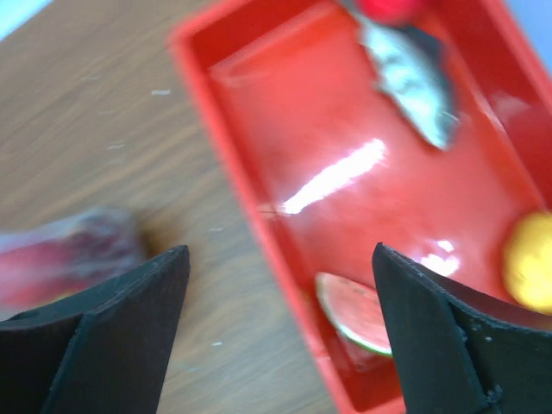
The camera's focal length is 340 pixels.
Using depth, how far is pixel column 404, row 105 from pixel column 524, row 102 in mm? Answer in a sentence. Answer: The vector from pixel column 404, row 105 to pixel column 524, row 102 has a length of 105 mm.
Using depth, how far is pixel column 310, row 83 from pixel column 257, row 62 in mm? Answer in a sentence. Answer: The vector from pixel column 310, row 83 to pixel column 257, row 62 has a length of 72 mm.
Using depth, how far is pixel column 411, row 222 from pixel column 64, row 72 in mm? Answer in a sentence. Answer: The vector from pixel column 411, row 222 to pixel column 64, row 72 has a length of 501 mm.
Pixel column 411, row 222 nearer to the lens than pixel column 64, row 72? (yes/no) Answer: Yes.
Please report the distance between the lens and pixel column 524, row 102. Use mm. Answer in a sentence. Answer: The z-distance from the camera to pixel column 524, row 102 is 308 mm.
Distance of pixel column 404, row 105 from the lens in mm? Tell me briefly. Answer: Pixel column 404, row 105 is at a depth of 351 mm.
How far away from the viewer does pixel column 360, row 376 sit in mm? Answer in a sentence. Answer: From the viewpoint of this photo, pixel column 360, row 376 is 362 mm away.
